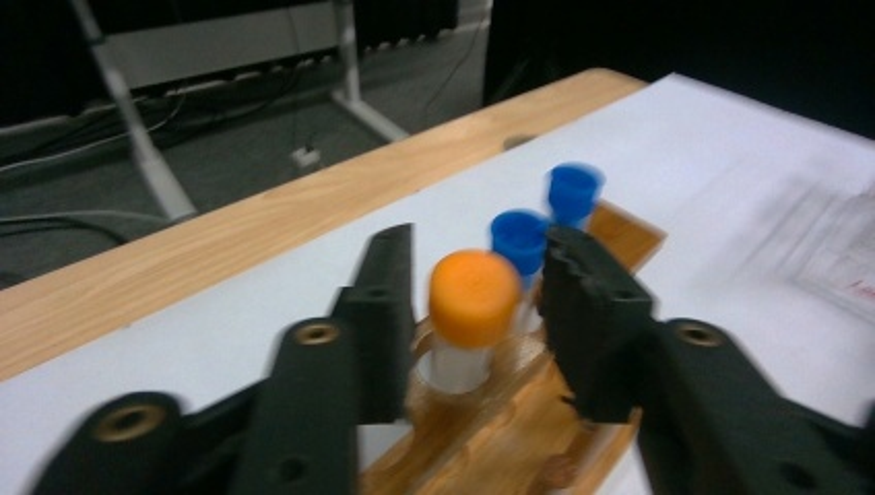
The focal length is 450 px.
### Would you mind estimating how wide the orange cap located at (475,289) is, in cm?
about 1.7 centimeters

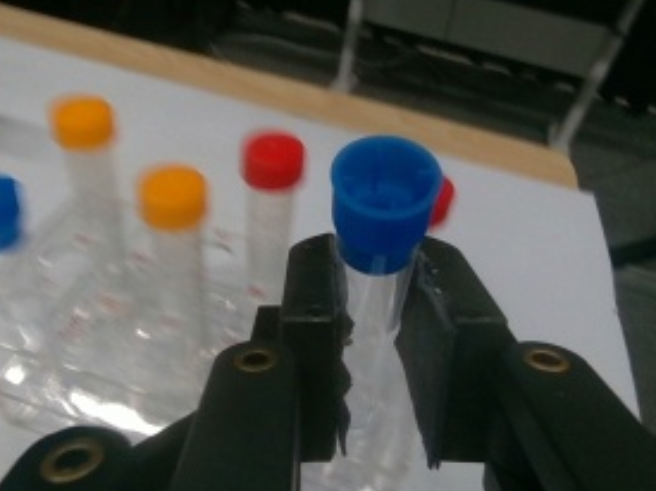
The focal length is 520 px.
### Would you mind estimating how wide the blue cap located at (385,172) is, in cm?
about 1.3 centimeters

